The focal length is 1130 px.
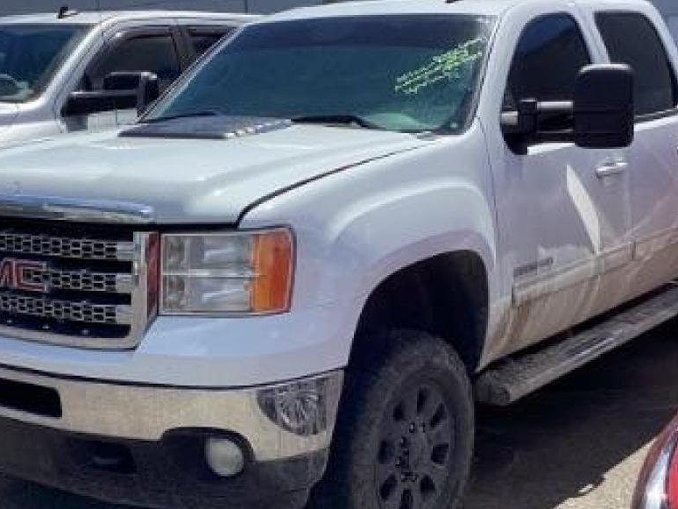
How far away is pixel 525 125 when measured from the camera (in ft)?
14.3

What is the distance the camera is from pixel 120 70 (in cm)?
701

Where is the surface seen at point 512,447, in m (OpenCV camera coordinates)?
(0.78, 0.87, 5.10)

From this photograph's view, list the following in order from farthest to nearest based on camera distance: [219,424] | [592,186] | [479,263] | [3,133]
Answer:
[3,133]
[592,186]
[479,263]
[219,424]

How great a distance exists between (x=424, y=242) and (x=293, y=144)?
0.60 metres

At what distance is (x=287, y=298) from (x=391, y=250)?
463mm

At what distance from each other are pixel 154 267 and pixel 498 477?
6.79 ft

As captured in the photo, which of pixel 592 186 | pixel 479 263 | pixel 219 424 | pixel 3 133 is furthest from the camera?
pixel 3 133

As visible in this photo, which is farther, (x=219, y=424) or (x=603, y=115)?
(x=603, y=115)

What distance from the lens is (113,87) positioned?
664cm

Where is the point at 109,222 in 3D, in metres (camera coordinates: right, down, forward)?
(-0.69, -0.09, 3.35)

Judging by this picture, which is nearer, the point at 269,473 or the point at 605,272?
the point at 269,473

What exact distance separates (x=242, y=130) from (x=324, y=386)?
126 cm

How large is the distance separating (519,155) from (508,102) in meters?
0.28

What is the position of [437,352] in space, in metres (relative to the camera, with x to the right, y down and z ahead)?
(0.33, 0.33, 3.85)

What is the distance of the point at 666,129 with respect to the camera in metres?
5.63

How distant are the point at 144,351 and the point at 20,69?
4064 mm

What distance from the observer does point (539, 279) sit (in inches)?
176

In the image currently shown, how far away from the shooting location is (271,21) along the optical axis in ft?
17.5

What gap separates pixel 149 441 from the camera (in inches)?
129

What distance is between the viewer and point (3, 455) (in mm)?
3617

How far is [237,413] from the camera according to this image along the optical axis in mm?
3192

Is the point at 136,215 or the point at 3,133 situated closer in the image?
the point at 136,215
